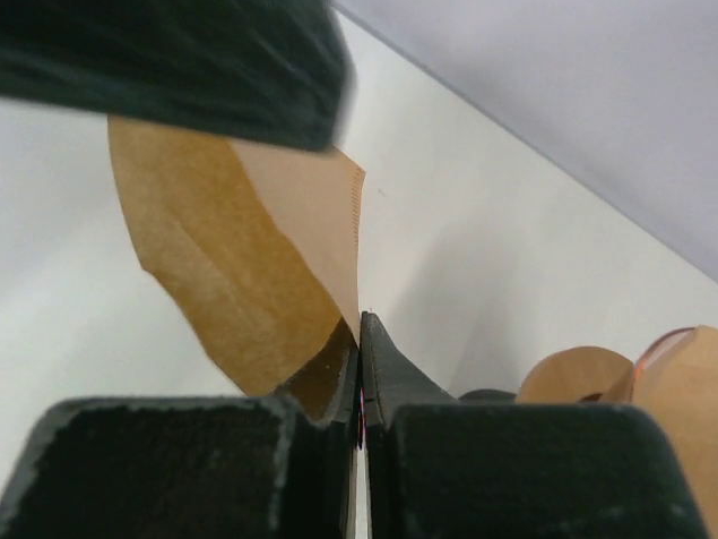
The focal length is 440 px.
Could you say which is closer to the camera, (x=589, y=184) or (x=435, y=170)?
(x=435, y=170)

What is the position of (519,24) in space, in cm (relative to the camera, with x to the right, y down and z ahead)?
(16.1, -24.5, 43.9)

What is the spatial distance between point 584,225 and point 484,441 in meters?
0.54

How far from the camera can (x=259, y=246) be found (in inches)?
4.52

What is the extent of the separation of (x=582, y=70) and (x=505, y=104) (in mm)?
94

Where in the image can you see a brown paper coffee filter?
(228,264)

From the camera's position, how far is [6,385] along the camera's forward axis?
30.9cm

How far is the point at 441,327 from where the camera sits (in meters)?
0.41

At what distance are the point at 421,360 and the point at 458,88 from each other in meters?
0.34

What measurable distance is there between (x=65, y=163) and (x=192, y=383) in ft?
0.71

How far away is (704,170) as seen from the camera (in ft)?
1.50

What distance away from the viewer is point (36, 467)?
1.22 inches

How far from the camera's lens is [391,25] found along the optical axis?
52.0cm

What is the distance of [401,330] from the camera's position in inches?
15.81

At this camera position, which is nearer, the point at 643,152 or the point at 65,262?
the point at 65,262

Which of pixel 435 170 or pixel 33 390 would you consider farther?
pixel 435 170

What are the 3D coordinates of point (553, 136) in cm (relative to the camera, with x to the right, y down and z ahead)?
(23.0, -15.7, 51.9)

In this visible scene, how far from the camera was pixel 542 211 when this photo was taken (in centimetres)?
49.7
